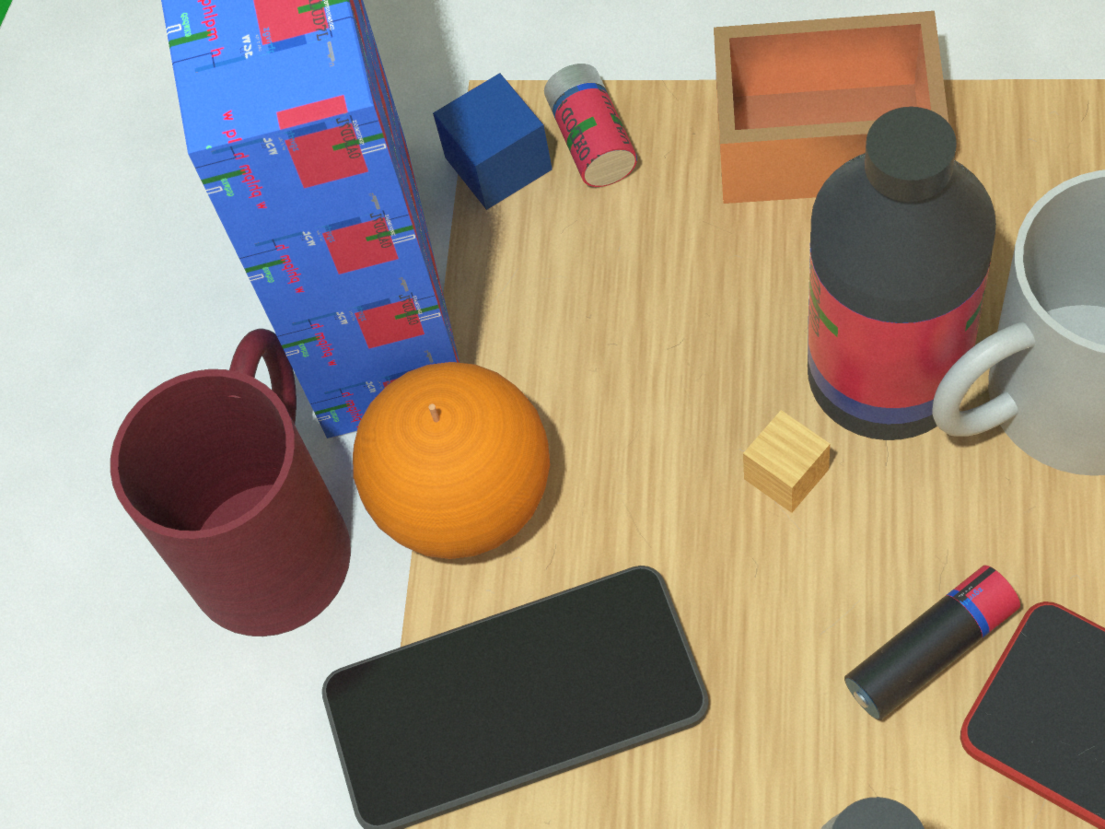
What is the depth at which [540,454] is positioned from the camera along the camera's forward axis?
0.724m

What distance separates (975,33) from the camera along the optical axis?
33.38 inches

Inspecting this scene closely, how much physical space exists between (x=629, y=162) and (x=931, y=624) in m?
0.247

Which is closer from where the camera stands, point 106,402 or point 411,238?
point 411,238

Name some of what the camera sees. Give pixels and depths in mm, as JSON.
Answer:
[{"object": "phone", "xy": [513, 699], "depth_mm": 720}]

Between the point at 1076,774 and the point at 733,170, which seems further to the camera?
the point at 733,170

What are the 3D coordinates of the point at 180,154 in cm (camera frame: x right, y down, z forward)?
(-17.1, -12.0, 86.6)

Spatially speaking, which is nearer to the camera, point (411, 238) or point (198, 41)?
point (198, 41)

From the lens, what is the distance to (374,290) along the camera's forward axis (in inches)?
27.52

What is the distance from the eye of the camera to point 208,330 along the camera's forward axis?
32.32 inches

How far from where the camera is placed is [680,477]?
76.4 cm

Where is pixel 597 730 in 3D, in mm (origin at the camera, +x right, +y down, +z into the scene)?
(17, 120, 711)

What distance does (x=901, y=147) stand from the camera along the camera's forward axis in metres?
0.633

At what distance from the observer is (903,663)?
2.286ft

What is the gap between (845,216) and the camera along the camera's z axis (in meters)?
0.661

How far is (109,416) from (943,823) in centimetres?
38.3

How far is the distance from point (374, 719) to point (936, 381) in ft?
0.828

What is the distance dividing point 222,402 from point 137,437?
35 mm
